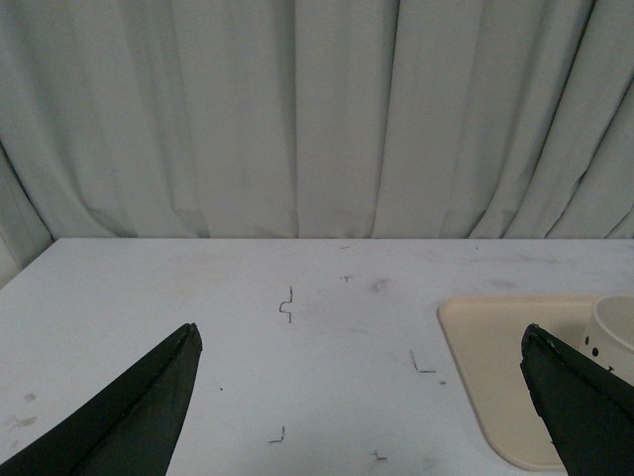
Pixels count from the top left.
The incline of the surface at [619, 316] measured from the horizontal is 83 degrees.
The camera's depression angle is 30 degrees.
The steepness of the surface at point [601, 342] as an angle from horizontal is 87 degrees.
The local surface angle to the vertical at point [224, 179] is 9 degrees.
